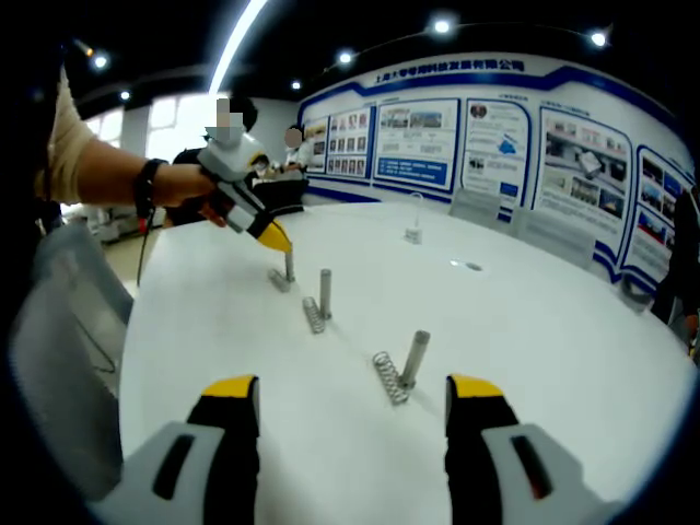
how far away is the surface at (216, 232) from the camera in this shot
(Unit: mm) 538mm
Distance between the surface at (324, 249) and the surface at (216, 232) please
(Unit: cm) 32.9cm
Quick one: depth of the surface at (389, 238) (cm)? 56.9cm
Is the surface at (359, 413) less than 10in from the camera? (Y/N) Y
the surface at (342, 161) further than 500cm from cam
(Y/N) N
